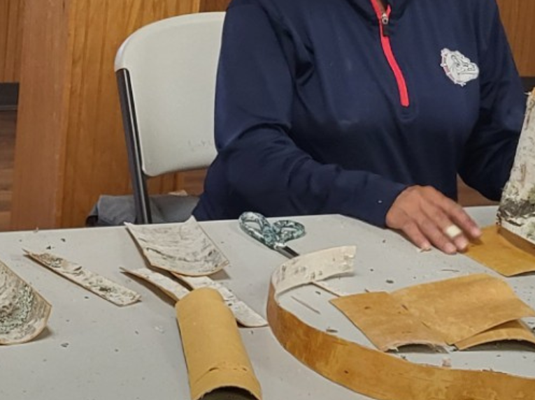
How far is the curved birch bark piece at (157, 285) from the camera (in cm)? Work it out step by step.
Edges: (122, 267), (178, 301)
Real size ≈ 7.2 cm
Size in pixels = sqrt((178 - 122)^2 + (301 - 267)^2) = 66 px
Focal length ≈ 1430 px
Depth = focal length * real size / size in pixels = 1430 * 7.2 / 66 = 156.0 cm
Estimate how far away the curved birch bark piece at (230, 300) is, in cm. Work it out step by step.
Edges: (195, 277), (260, 327)
Real size ≈ 8.7 cm
Size in pixels = sqrt((260 - 195)^2 + (327 - 277)^2) = 82 px
Depth = focal length * real size / size in pixels = 1430 * 8.7 / 82 = 151.7 cm
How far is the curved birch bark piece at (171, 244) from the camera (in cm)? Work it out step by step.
Edges: (126, 226), (228, 262)
Real size ≈ 12.5 cm
Size in pixels = sqrt((228 - 126)^2 + (262 - 226)^2) = 108 px
Depth = focal length * real size / size in pixels = 1430 * 12.5 / 108 = 165.5 cm
